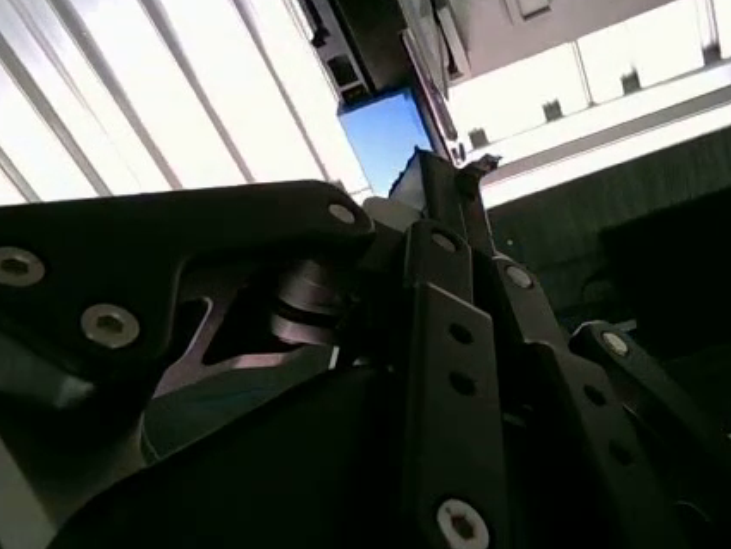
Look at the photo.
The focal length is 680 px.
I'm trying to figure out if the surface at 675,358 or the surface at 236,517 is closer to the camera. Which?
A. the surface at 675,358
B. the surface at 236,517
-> B
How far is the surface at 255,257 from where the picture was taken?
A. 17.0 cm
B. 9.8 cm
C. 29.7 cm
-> B
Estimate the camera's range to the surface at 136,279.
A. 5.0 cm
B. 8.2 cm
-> B
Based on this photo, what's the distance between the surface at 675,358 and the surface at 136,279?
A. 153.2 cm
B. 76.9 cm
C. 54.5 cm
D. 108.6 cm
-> D
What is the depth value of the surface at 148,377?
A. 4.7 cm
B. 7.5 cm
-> B
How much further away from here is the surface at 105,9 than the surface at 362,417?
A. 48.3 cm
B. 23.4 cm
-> B
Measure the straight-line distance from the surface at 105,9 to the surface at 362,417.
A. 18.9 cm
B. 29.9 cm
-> B
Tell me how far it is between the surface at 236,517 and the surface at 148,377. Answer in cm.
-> 1.9 cm.
